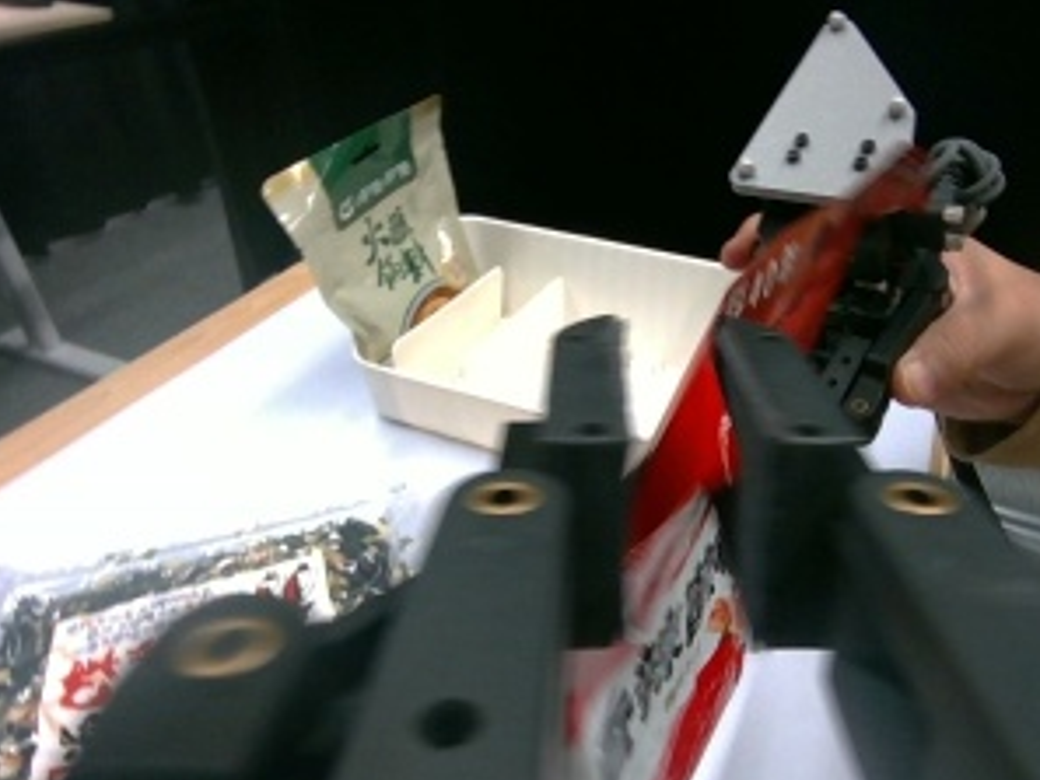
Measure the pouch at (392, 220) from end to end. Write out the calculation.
Actual size ≈ 11.8 cm
Edges: (345, 138), (436, 296)
Size in pixels = √((436 − 345)² + (296 − 138)²) = 182 px
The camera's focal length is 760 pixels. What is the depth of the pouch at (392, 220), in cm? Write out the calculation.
Depth = focal length × actual size ÷ size in pixels = 760 × 11.8 ÷ 182 = 49.3 cm
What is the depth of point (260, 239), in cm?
149.7
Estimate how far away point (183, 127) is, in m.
2.325
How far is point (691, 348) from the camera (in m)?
0.519
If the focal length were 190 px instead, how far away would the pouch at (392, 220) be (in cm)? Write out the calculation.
Depth = focal length × actual size ÷ size in pixels = 190 × 11.8 ÷ 182 = 12.3 cm
